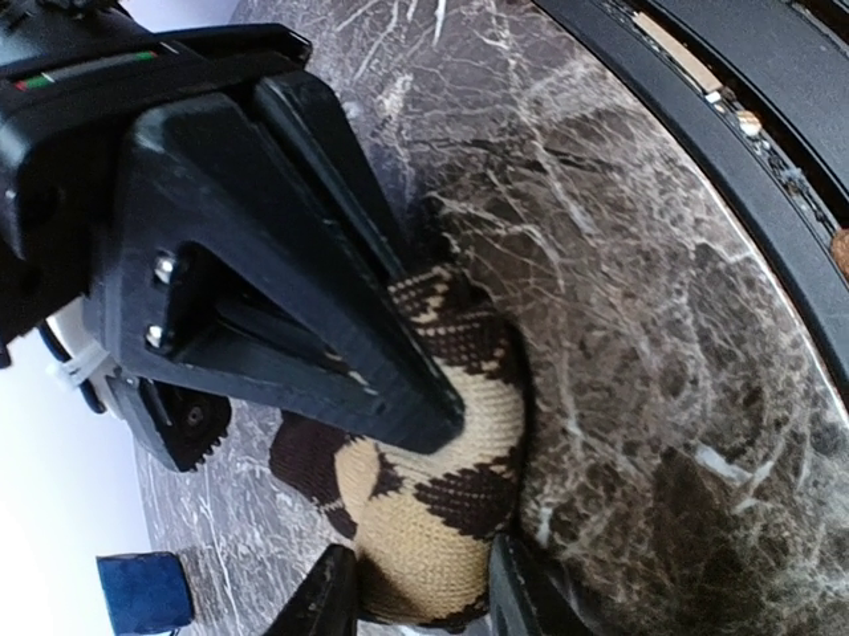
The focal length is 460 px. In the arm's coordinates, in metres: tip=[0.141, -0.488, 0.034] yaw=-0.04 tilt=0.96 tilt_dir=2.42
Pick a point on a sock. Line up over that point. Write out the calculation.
Sock: at (431, 517)
Where the gripper would land: (423, 556)
Gap right in the image ≈ 0.003 m
Gap up in the image ≈ 0.010 m
Image right, in the arm's axes = (cos(yaw), sin(yaw)) = (cos(-0.04), sin(-0.04)) = (0.999, -0.040)
Image up, in the arm's axes = (-sin(yaw), cos(yaw)) = (0.040, 0.999)
Move = gap right · image right + gap up · image up = 0.003 · (0.999, -0.040) + 0.010 · (0.040, 0.999) = (0.003, 0.010) m
Goal = tip + move = (0.141, -0.488) + (0.003, 0.010) = (0.144, -0.478) m
Distance to move = √(0.003² + 0.010²) = 0.010 m
Already lined up (within 0.02 m)? 0.010 < 0.02, so yes
